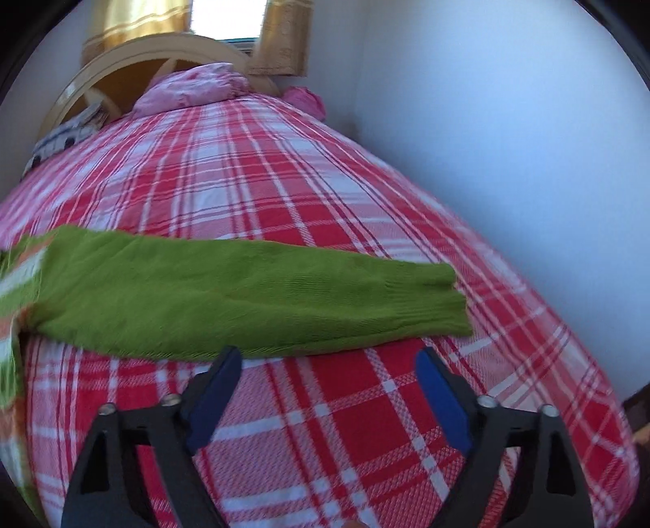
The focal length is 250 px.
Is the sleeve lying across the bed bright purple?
No, it's green.
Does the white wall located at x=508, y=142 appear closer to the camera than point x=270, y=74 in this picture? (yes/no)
Yes
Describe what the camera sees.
A two-fingered gripper is over a bed with a checked cover, with a green knitted sleeve stretched across it and pillows by a curved headboard.
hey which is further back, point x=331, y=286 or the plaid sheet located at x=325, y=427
Point x=331, y=286
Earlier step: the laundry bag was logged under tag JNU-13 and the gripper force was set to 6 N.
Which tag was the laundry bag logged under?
JNU-13
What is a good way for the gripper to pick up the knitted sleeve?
Pinch a fold of the knit gently between the jaws and lift slowly so it doesn't snag or stretch.
